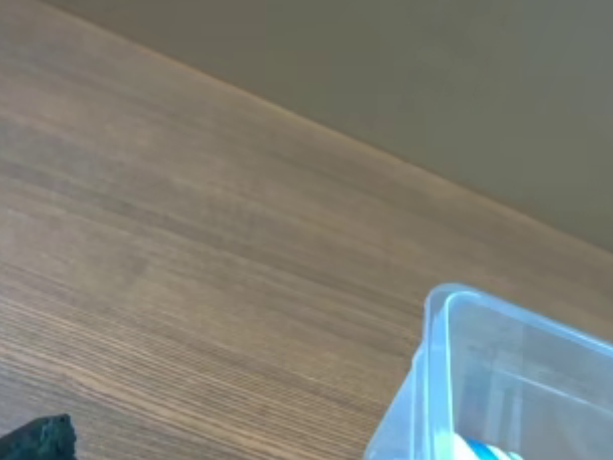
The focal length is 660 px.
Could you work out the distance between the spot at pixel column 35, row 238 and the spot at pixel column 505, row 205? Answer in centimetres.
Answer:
43.1 centimetres
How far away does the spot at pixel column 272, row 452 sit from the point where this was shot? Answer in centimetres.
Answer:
30.2 centimetres
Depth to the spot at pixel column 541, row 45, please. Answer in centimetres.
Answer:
54.3 centimetres
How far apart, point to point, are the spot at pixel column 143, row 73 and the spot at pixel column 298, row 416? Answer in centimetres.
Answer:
35.6 centimetres
